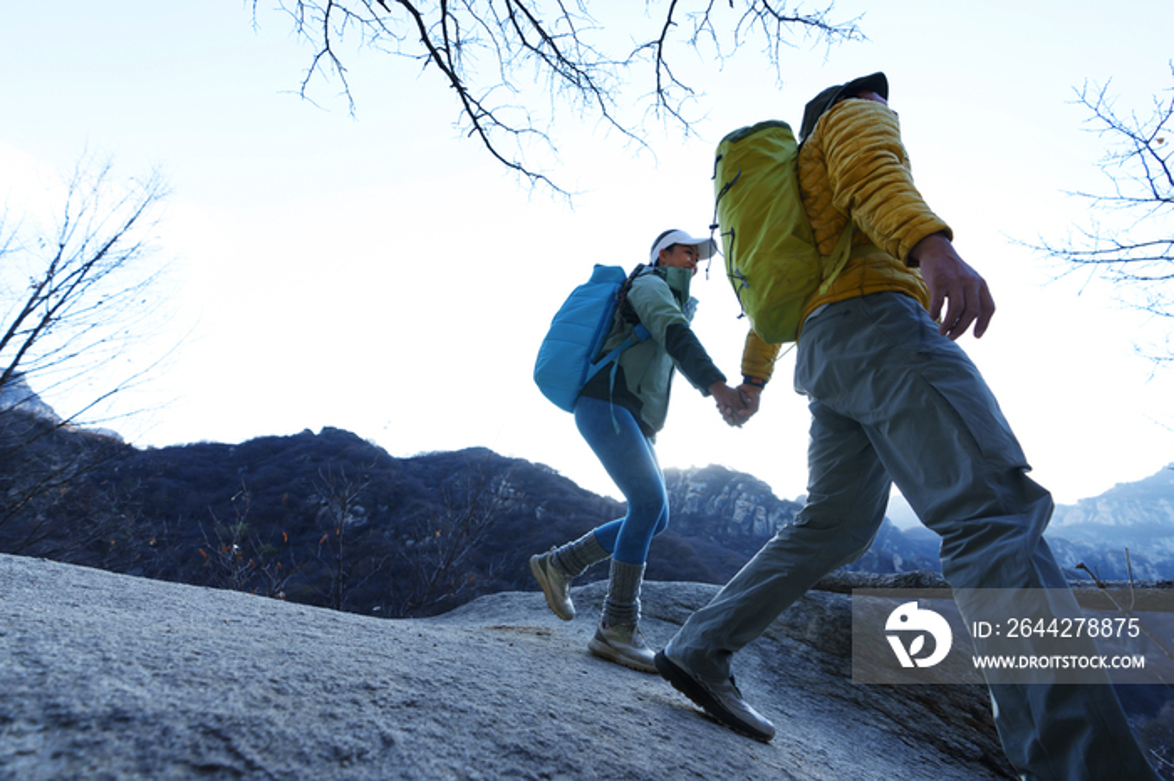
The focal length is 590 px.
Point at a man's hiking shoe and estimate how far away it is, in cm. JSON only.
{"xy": [716, 699], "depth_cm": 135.5}
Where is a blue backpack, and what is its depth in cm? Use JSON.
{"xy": [582, 336], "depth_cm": 198.0}
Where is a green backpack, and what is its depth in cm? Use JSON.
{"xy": [768, 230], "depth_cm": 129.1}
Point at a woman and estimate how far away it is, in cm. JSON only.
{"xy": [631, 441], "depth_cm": 185.5}
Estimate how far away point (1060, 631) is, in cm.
88.3
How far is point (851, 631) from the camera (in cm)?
276.0
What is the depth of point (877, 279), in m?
1.222
